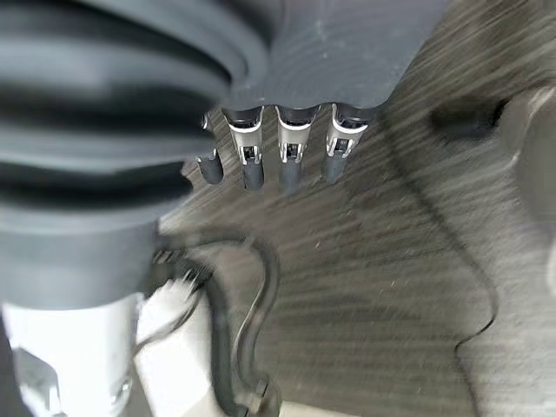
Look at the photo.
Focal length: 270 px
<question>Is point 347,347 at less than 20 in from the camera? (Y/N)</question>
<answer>N</answer>
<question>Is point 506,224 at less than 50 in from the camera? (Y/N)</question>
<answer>Y</answer>
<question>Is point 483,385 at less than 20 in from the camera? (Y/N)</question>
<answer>N</answer>
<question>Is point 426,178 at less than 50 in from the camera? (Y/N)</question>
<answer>Y</answer>
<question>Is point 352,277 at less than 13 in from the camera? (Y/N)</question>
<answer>N</answer>
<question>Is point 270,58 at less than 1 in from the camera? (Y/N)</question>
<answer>N</answer>
